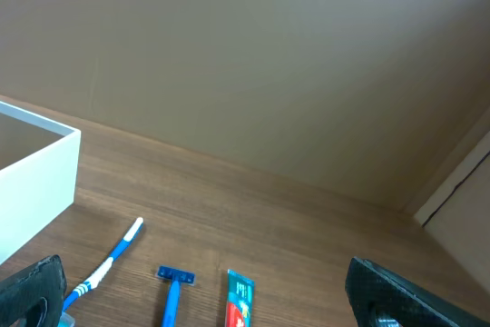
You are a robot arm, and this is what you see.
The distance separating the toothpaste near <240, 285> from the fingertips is 25.5 cm.
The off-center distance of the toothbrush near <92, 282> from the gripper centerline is 11.4 cm to the left.
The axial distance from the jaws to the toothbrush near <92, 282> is 13.1 cm.
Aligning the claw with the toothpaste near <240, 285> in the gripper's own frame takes 3.0 cm to the right and 18.9 cm down.
